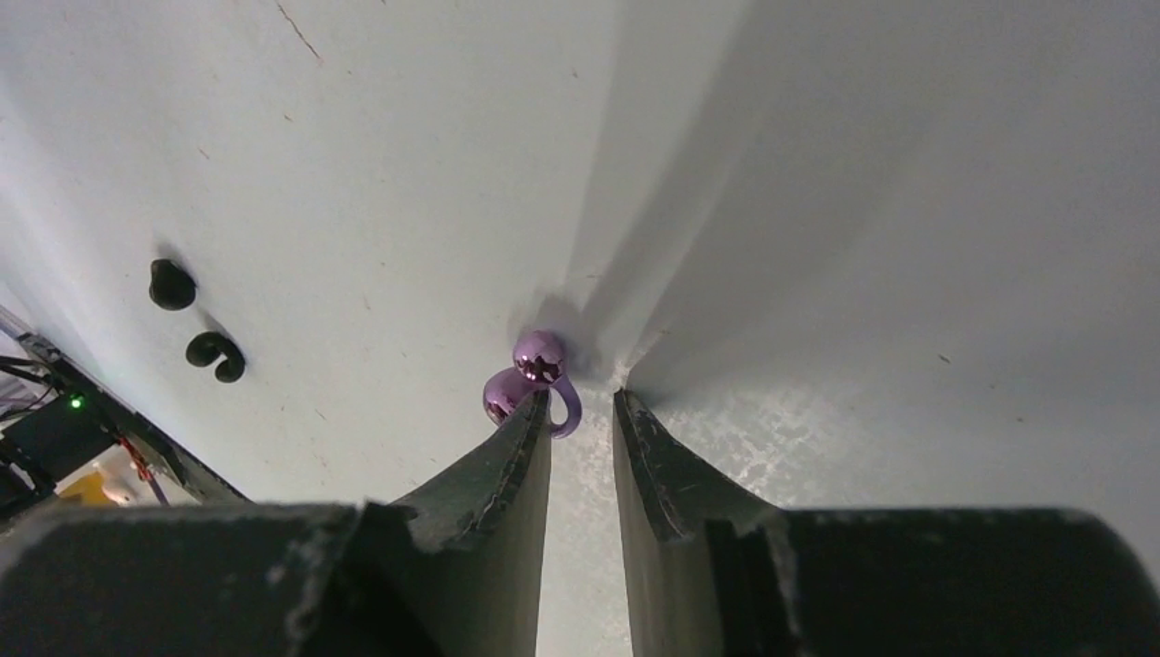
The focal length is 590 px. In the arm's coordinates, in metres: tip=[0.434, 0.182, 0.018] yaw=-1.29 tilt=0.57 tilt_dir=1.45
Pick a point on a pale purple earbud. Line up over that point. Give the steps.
Pale purple earbud: at (538, 372)
Going straight down, the gripper lands at: (592, 386)
Gap right in the image ≈ -0.011 m
Gap up in the image ≈ 0.004 m
Image right, in the arm's axes = (cos(yaw), sin(yaw)) = (cos(-1.29), sin(-1.29)) = (0.277, -0.961)
Image up, in the arm's axes = (-sin(yaw), cos(yaw)) = (0.961, 0.277)
Move = gap right · image right + gap up · image up = -0.011 · (0.277, -0.961) + 0.004 · (0.961, 0.277) = (0.001, 0.012) m
Target = tip + move = (0.434, 0.182) + (0.001, 0.012) = (0.435, 0.194) m
Distance to move = √(0.001² + 0.012²) = 0.012 m
Lined up to begin with (within 0.02 m)? 0.012 < 0.02, so yes
